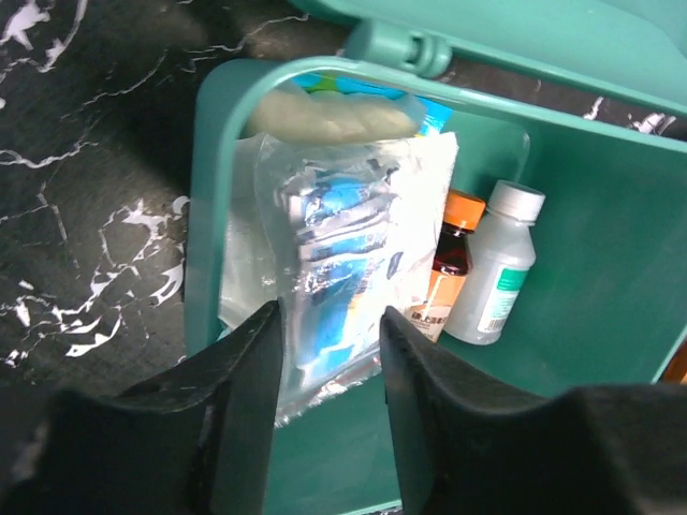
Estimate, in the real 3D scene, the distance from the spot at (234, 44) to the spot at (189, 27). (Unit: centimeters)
2.0 cm
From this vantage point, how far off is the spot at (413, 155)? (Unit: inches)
6.9 in
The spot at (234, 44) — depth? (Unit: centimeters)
18.8 cm
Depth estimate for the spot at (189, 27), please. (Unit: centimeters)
17.9 cm
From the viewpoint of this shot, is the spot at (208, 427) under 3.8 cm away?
No
